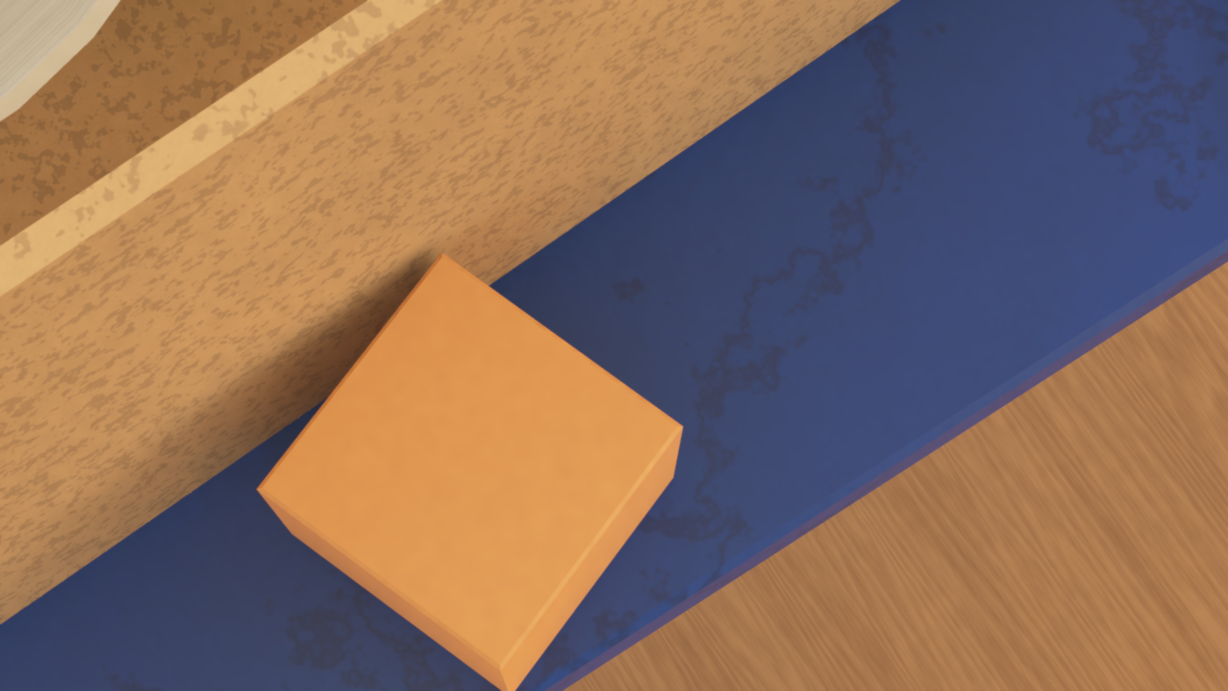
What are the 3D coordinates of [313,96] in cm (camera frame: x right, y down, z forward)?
(-4.5, -3.7, 36.3)

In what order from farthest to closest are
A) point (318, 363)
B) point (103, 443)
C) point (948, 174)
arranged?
point (948, 174) → point (318, 363) → point (103, 443)

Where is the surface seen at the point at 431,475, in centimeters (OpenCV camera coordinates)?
(-3.5, 2.5, 46.0)

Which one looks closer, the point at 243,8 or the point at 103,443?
the point at 103,443

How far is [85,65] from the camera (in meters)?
0.535

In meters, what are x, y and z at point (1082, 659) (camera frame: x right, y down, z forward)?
(0.220, 0.148, 1.145)

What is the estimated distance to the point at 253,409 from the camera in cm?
49.3

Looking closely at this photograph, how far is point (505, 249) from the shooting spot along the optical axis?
51.1 centimetres

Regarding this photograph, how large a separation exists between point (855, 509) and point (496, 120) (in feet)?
2.466

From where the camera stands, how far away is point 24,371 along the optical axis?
38.5 centimetres

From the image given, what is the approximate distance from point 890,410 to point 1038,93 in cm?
8.0

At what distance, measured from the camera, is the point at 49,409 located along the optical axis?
1.343 ft

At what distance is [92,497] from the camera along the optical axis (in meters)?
0.472

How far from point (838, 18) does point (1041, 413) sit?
675mm

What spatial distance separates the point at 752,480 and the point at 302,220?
0.478ft

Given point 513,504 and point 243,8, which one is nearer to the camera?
point 513,504

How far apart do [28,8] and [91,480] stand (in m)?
0.093

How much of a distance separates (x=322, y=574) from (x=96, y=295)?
0.149m

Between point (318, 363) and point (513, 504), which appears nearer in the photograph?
point (513, 504)

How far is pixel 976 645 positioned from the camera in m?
1.146

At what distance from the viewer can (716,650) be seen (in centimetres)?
114.4

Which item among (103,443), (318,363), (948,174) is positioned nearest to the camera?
(103,443)

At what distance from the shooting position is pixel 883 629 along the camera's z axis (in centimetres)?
114.7
